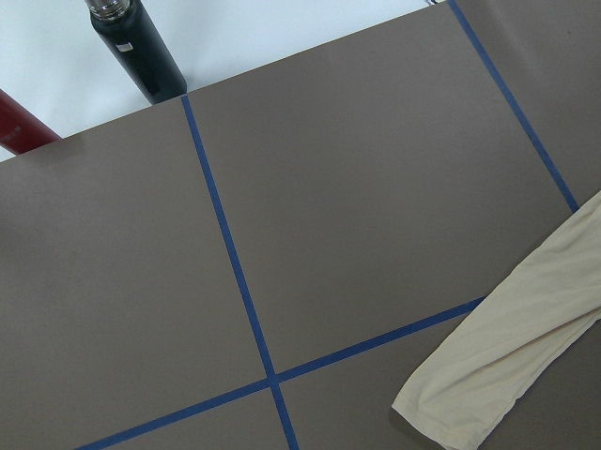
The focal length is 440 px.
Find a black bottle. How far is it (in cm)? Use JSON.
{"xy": [122, 22], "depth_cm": 55.1}
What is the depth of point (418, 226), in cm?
52.5
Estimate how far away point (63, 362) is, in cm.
51.5
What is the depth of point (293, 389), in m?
0.483
